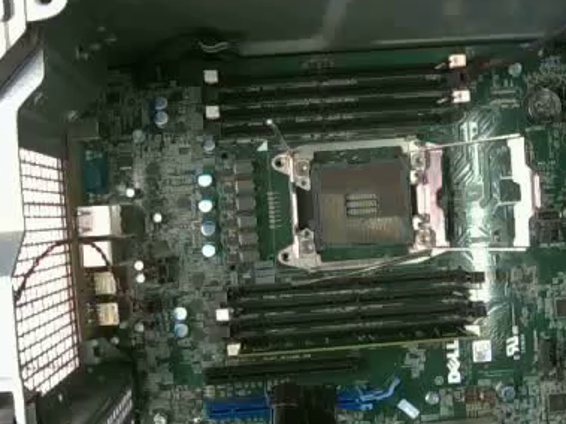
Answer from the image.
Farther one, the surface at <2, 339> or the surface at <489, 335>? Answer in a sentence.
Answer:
Between the surface at <2, 339> and the surface at <489, 335>, the more distant from the lens is the surface at <489, 335>.
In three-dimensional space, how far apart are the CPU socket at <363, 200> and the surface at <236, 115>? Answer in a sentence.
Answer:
From the CPU socket at <363, 200> to the surface at <236, 115> it is 9.1 cm.
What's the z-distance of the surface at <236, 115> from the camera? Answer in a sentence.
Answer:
The estimated depth of the surface at <236, 115> from the camera is 34.8 cm.
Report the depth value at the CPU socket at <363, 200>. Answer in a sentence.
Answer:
The depth at the CPU socket at <363, 200> is 35.3 cm.
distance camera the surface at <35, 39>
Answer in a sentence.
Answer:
The camera is separated from the surface at <35, 39> by 21.2 cm.
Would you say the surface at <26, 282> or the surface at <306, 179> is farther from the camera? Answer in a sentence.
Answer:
When the surface at <26, 282> and the surface at <306, 179> are compared by camera distance, the farther is the surface at <306, 179>.
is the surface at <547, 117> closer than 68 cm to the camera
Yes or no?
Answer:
yes
